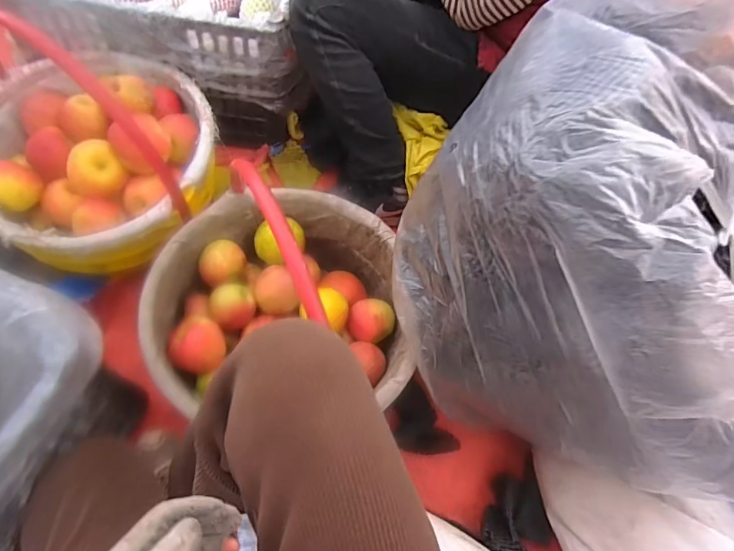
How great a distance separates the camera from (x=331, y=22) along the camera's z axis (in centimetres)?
67.9

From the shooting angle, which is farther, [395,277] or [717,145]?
[395,277]

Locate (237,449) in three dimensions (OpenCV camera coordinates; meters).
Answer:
(-0.108, 0.143, 0.362)

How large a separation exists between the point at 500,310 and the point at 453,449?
37.0 centimetres

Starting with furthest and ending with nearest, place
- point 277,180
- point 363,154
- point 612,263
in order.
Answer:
point 277,180, point 363,154, point 612,263

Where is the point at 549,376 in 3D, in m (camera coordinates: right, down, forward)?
(0.185, 0.105, 0.484)

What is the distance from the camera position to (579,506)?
0.637m

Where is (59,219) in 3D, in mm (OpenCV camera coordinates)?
(-482, -88, 661)

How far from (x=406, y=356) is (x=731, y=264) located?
35.4cm

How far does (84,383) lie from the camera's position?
1.593ft

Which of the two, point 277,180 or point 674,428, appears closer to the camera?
point 674,428

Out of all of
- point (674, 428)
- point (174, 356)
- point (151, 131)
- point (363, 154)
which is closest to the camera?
point (674, 428)

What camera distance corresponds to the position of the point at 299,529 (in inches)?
13.45

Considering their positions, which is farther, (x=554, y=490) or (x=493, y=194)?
(x=554, y=490)

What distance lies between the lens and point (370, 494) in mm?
343

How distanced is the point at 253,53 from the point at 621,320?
2.244ft

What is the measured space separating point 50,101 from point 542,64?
30.25 inches

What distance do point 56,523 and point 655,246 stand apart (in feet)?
1.963

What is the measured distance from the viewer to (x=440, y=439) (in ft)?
2.443

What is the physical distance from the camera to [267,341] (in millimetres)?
351

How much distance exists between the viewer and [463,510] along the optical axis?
0.722 metres

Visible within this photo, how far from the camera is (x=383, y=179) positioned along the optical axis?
2.747 feet

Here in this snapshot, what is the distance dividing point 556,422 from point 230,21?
0.729 m
